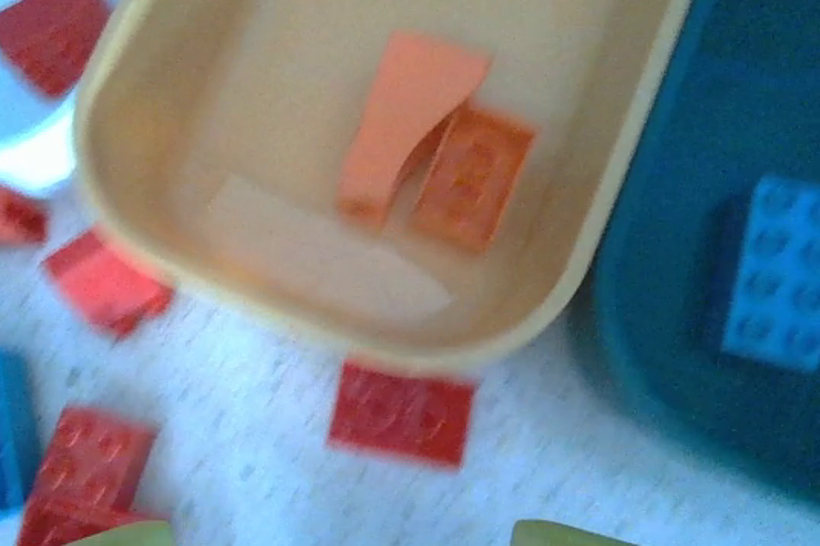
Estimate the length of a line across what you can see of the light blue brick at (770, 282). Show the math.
Real size ≈ 6.7 cm
Edges: (770, 177), (770, 364)
Size in the image = 364 - 177 = 187 px
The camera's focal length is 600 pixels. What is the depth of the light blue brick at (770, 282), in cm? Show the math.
Depth = focal length * real size / size in the image = 600 * 6.7 / 187 = 21.5 cm
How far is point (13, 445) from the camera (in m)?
0.219
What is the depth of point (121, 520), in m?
0.214
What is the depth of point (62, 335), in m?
0.247
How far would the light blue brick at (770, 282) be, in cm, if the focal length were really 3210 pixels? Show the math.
Depth = focal length * real size / size in the image = 3210 * 6.7 / 187 = 115.0 cm
